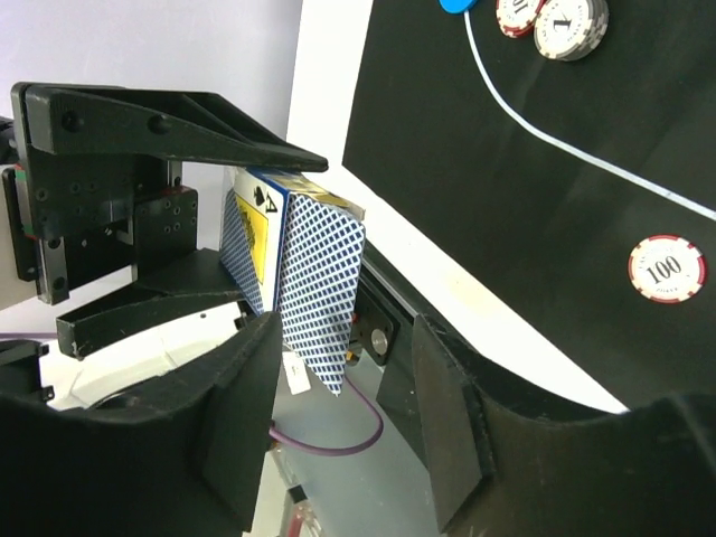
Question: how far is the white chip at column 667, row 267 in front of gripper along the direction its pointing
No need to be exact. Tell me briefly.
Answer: 80 millimetres more.

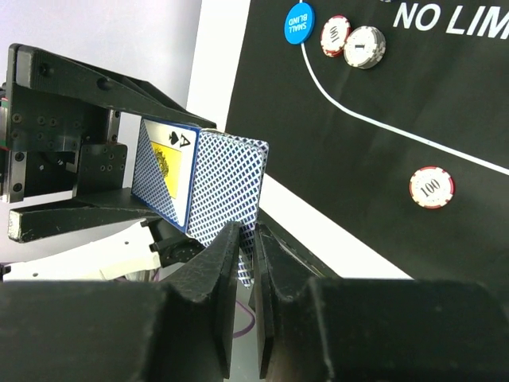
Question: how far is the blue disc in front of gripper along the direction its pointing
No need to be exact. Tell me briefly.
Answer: 346 millimetres more.

